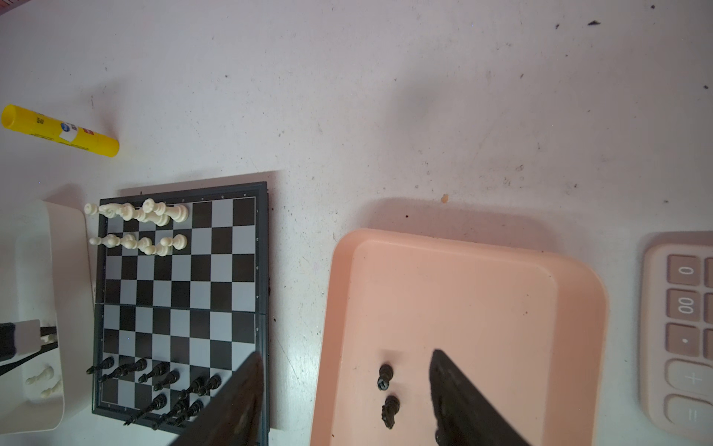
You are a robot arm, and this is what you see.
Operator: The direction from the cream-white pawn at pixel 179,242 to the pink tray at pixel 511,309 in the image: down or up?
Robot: Down.
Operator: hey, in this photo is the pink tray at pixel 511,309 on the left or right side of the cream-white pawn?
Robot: Right.
